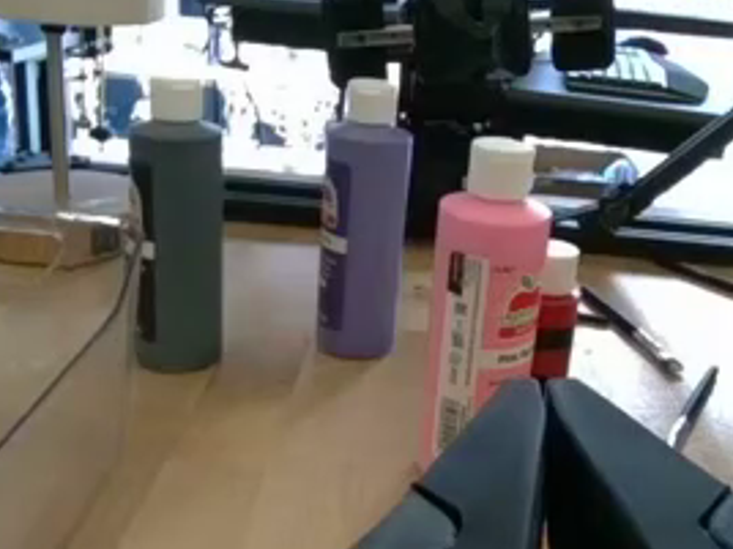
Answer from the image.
Does the purple bottle @ (x=365, y=140) surpass 1 in in width?
Options: No | Yes
Answer: Yes
From where this photo was taken, how far away is the pink bottle @ (x=490, y=238)?
Options: 66.3 in | 14.7 in | 40.1 in | 24.3 in
Answer: 14.7 in
gripper aperture needed for the grey bottle @ (x=176, y=143)?
Options: 1.6 in | 0.9 in
Answer: 1.6 in
I'd like the real length of the grey bottle @ (x=176, y=143), please.
Options: 6.3 in | 12.6 in
Answer: 6.3 in
